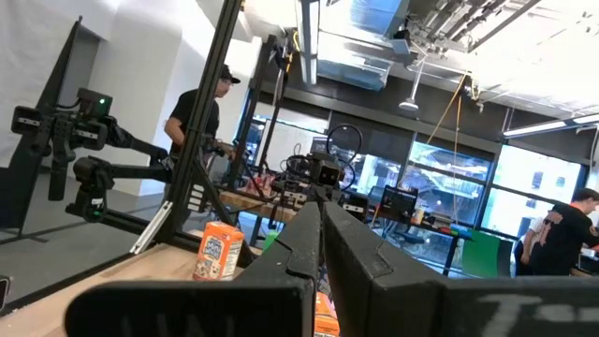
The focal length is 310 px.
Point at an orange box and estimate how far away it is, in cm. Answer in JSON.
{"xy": [223, 237], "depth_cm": 60.7}
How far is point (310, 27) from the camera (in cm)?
334.3
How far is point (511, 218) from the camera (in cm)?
442.7
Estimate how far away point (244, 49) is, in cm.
412.6
